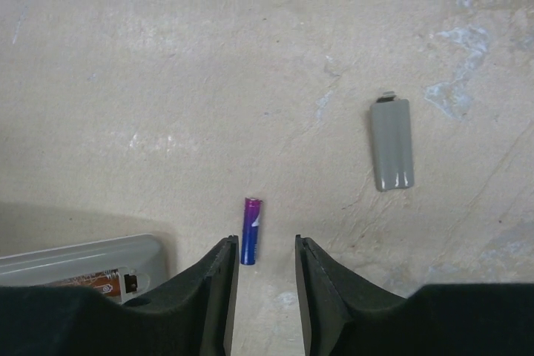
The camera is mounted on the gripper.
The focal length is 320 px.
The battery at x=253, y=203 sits 8 inches from the camera.
